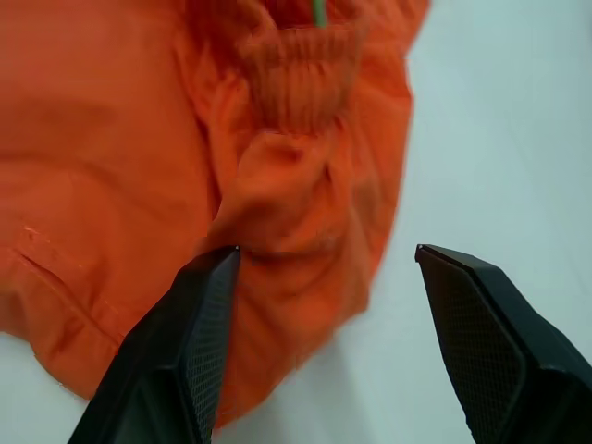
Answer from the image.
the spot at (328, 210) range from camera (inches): 4
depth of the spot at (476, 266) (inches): 3
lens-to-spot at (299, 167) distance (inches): 4
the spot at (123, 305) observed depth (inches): 4
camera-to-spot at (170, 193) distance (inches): 5
